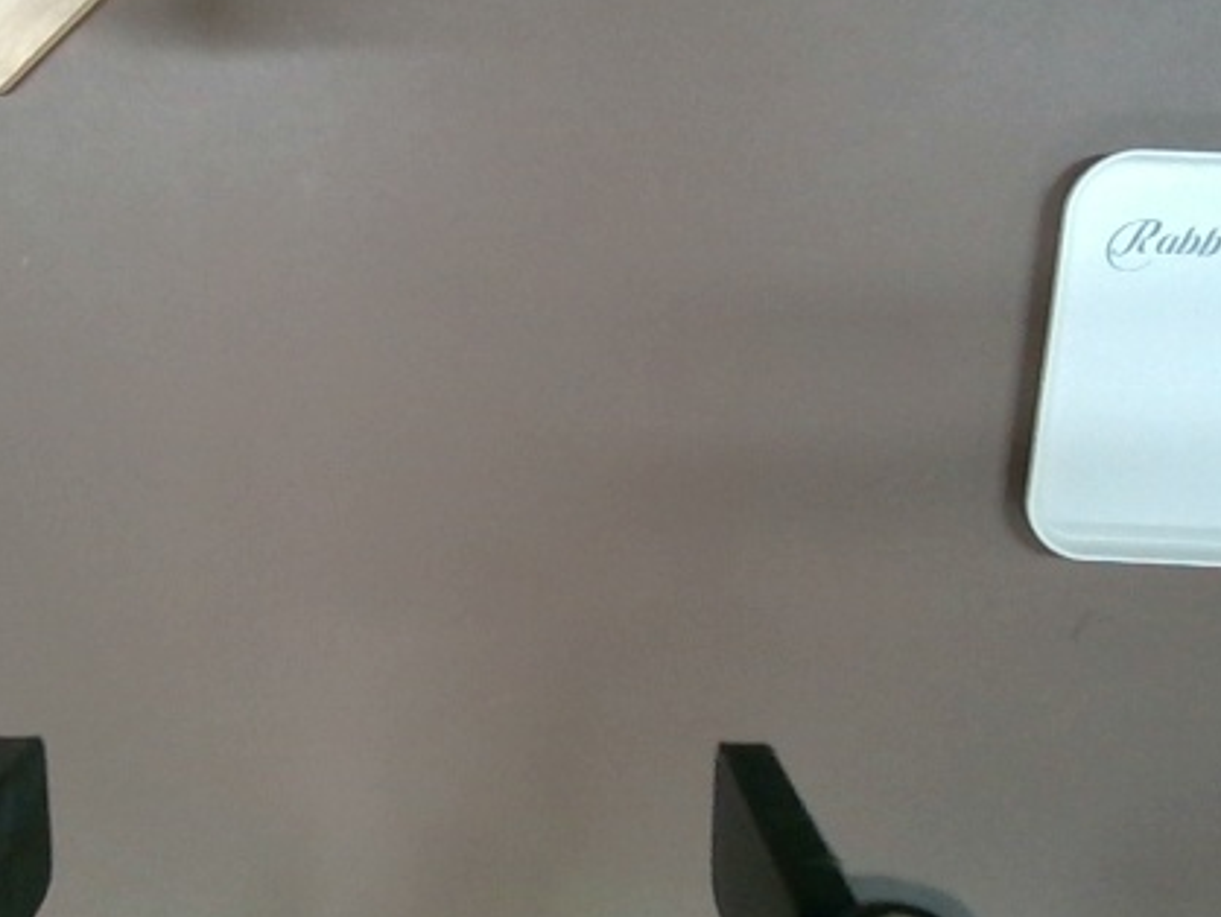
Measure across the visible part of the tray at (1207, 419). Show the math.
Physical size ≈ 22.4 cm
Opposite edges: (1203, 153), (1203, 565)
Size in the image = 565 - 153 = 412 px
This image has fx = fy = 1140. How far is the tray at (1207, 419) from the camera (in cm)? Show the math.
Distance = focal length × physical size / size in the image = 1140 × 22.4 / 412 = 62.0 cm
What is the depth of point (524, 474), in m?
0.636
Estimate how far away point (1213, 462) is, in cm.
60.9
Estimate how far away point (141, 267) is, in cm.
62.8
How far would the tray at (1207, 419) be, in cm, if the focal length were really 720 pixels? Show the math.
Distance = focal length × physical size / size in the image = 720 × 22.4 / 412 = 39.1 cm
